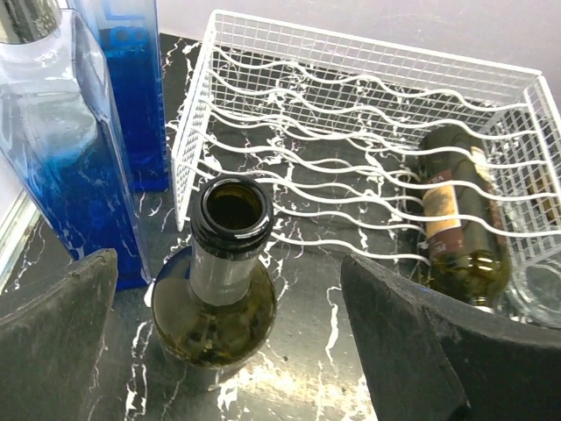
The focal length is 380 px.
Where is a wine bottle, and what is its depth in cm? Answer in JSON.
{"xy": [213, 291], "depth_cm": 16.5}
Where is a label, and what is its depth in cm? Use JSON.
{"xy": [445, 236], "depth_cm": 40.1}
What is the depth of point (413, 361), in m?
0.091
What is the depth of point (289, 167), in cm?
50.2
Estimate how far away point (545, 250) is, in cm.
36.7
